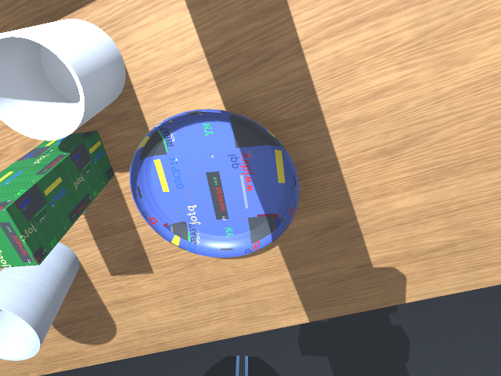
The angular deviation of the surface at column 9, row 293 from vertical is 7 deg.
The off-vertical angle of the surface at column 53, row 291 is 7 deg.
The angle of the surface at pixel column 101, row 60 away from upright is 0 deg.
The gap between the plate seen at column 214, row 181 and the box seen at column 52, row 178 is 2.5 centimeters.
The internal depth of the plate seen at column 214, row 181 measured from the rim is 1.9 centimeters.
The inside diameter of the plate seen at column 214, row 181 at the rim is 16.8 centimeters.
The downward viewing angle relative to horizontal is 59 deg.
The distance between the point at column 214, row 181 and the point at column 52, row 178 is 15.0 centimeters.
